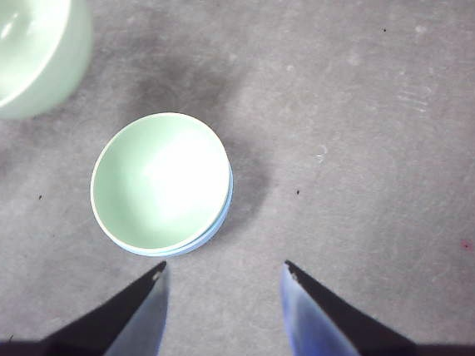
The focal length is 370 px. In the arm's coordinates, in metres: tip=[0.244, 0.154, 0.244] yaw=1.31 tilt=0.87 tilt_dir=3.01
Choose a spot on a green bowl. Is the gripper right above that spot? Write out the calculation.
Green bowl: at (161, 176)
Spot straight below the gripper: (261, 348)
Offset right in the image ≈ -0.099 m
Offset up in the image ≈ 0.170 m
Image right, in the arm's axes = (cos(yaw), sin(yaw)) = (cos(1.31), sin(1.31)) = (0.258, 0.966)
Image up, in the arm's axes = (-sin(yaw), cos(yaw)) = (-0.966, 0.258)
Move = offset right * image right + offset up * image up = -0.099 * (0.258, 0.966) + 0.170 * (-0.966, 0.258) = (-0.190, -0.052) m
Target = tip + move = (0.244, 0.154) + (-0.190, -0.052) = (0.054, 0.102) m
Distance to move = sqrt((-0.190)^2 + (-0.052)^2) = 0.197 m
Lined up (within 0.02 m)? 0.197 >= 0.02, so no
